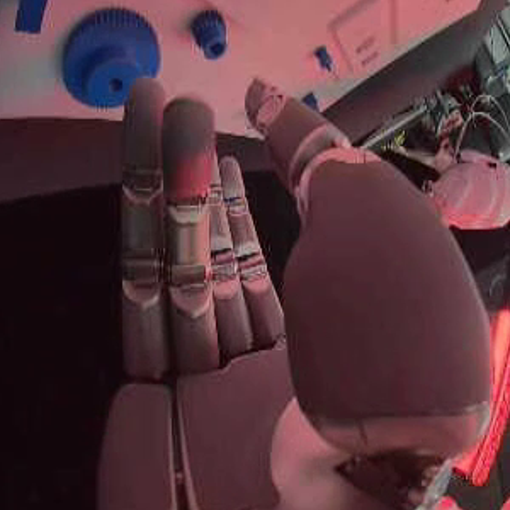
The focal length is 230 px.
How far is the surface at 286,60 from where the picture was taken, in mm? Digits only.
191
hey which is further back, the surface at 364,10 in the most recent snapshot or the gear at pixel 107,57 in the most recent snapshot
surface at 364,10 in the most recent snapshot
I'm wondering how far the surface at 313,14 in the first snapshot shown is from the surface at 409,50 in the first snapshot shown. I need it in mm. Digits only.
213
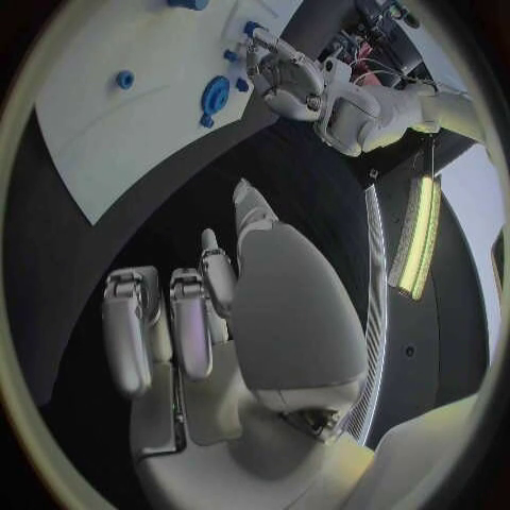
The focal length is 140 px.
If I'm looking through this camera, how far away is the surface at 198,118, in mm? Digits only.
202
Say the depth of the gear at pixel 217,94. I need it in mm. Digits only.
174
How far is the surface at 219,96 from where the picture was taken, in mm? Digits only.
178
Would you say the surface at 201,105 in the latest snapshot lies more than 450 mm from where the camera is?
No.
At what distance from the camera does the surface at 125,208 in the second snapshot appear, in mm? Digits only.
186
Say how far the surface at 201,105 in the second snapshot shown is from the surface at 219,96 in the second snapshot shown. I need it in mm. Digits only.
33
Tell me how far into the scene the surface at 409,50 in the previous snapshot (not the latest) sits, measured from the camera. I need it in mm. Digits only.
228
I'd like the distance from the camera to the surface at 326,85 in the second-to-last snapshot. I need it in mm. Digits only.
267
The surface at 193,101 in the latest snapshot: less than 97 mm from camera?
No.
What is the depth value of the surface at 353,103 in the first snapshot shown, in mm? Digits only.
354
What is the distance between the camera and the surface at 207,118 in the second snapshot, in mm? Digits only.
207
